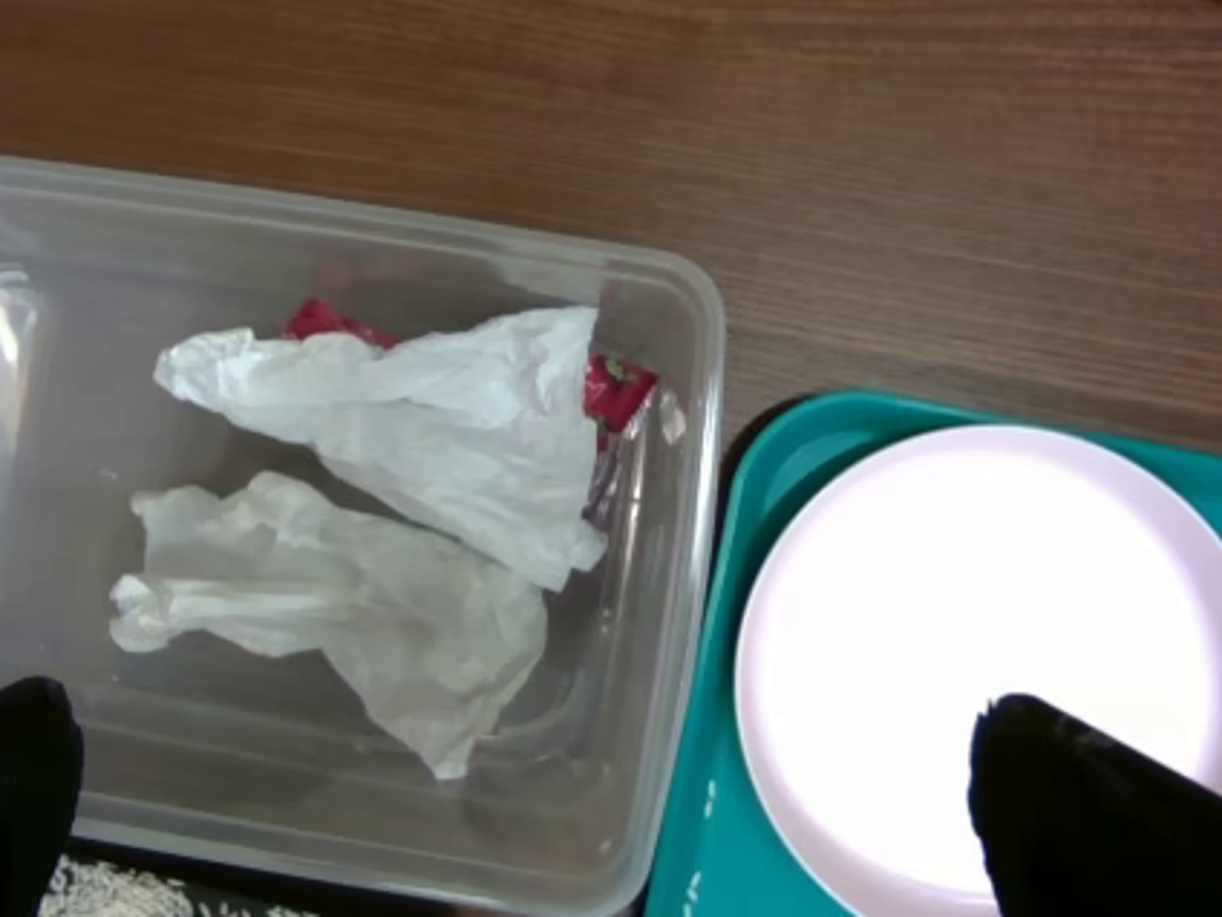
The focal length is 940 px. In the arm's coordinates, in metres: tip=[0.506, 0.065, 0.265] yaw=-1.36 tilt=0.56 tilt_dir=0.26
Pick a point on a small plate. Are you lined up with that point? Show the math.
Small plate: at (998, 569)
Going straight down, the gripper lands at: (545, 570)
Error right in the image ~ 0.167 m
Error up in the image ~ 0.001 m
Image right, in the arm's axes = (cos(yaw), sin(yaw)) = (cos(-1.36), sin(-1.36)) = (0.209, -0.978)
Image up, in the arm's axes = (-sin(yaw), cos(yaw)) = (0.978, 0.209)
Move = error right * image right + error up * image up = 0.167 * (0.209, -0.978) + 0.001 * (0.978, 0.209) = (0.036, -0.163) m
New position = tip + move = (0.506, 0.065) + (0.036, -0.163) = (0.542, -0.098) m
Length of the move = sqrt(0.036**2 + (-0.163)**2) = 0.167 m
Lined up (within 0.02 m)? 0.167 >= 0.02, so no
